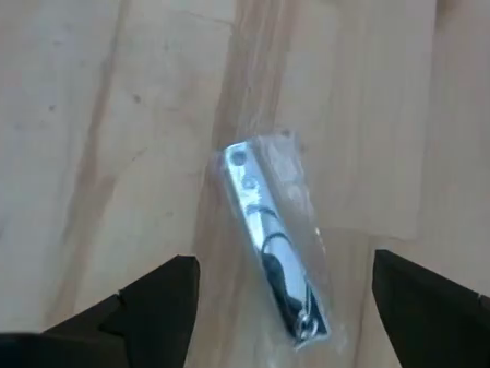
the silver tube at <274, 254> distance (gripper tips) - 0.020 m
